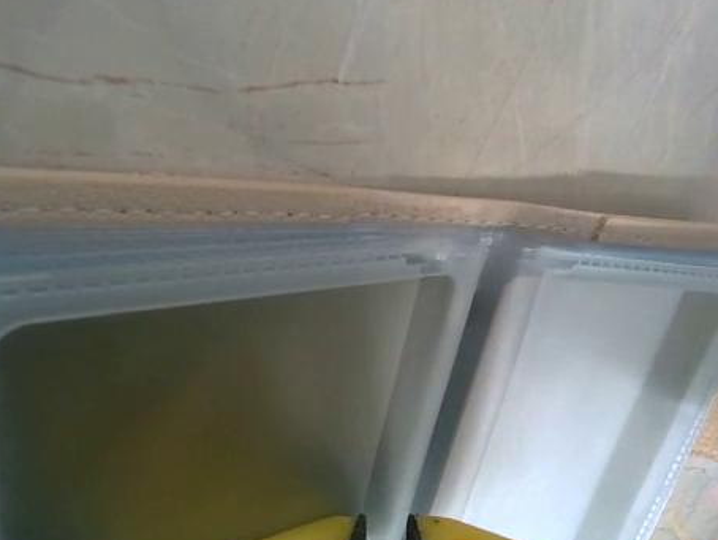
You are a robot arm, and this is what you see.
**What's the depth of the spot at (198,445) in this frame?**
0.073 meters

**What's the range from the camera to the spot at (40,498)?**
0.064 meters

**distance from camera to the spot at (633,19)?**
0.090 meters

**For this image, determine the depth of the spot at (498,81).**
0.081 meters

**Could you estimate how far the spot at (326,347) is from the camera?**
0.078 meters

